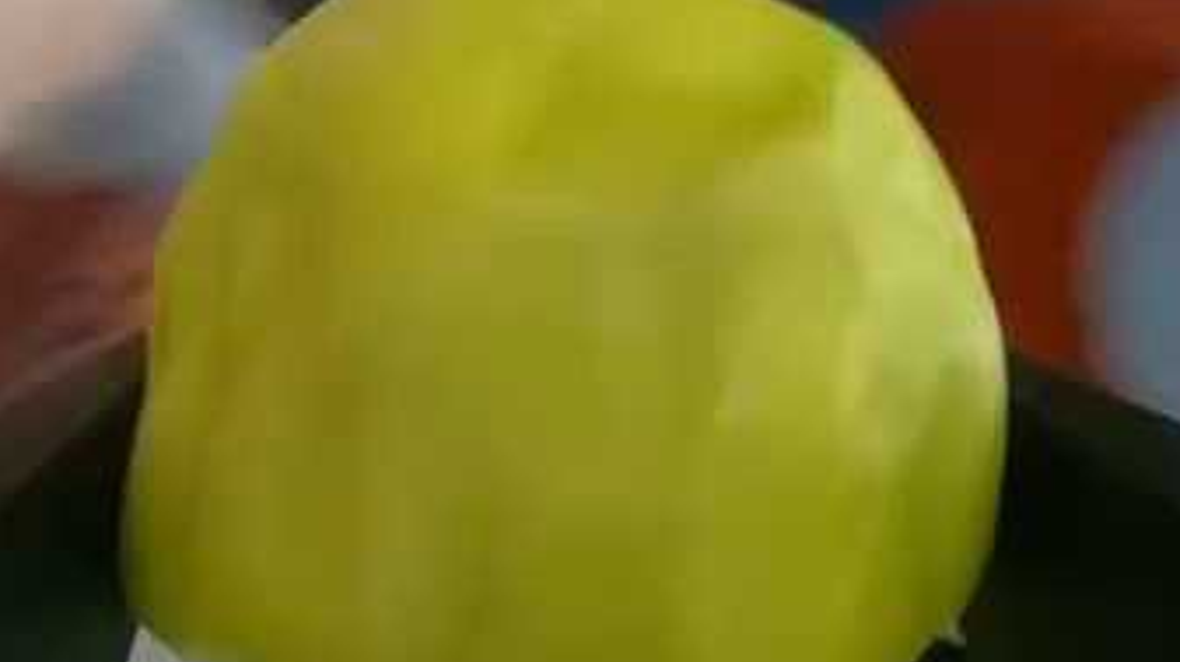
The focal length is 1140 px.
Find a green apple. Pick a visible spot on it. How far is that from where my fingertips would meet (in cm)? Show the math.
Where the fingertips would meet: pixel (548, 383), depth: about 11.0 cm
Green apple: pixel (565, 366), depth: about 7.6 cm
Forward = object depth - fingertip depth = 7.6 - 11.0 = -3.4 cm
Right of the fingertips: about -0.2 cm
Down from the fingertips: about -0.7 cm
Total distance = sqrt(forward^2 + right^2 + down^2) = sqrt((-3.4)^2 + (-0.2)^2 + (-0.7)^2) = 3.5 cm
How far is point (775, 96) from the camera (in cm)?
8.3
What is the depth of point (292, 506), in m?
0.079
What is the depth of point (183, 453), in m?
0.082
